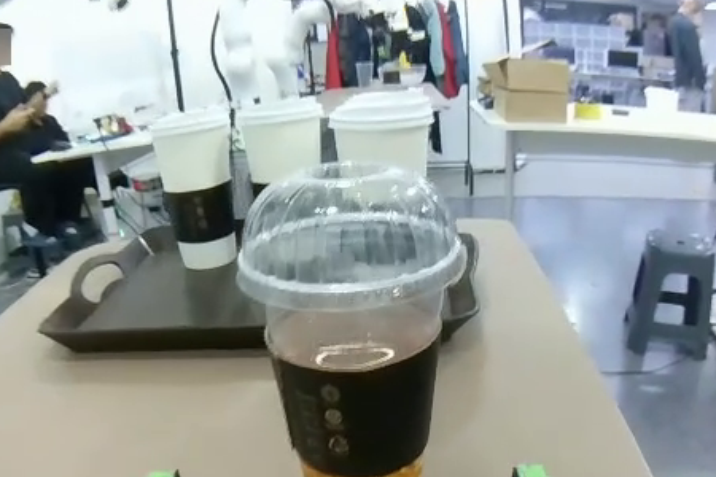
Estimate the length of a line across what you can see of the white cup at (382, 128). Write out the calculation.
Physical span ≈ 8.1 cm
Edges: (329, 122), (427, 133)
Apparent span = √((427 - 329)² + (133 - 122)²) = 99 px
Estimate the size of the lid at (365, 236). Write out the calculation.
Physical span ≈ 8.3 cm
Edges: (244, 236), (459, 236)
Apparent span = 459 - 244 = 215 px
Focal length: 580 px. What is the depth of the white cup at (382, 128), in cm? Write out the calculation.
Distance from the camera = focal length × physical span / apparent span = 580 × 8.1 / 99 = 47.5 cm
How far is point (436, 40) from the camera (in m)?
3.57
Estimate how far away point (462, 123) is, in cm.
414.0
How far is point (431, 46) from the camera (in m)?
3.59
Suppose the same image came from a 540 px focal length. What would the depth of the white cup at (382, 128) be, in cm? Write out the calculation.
Distance from the camera = focal length × physical span / apparent span = 540 × 8.1 / 99 = 44.2 cm
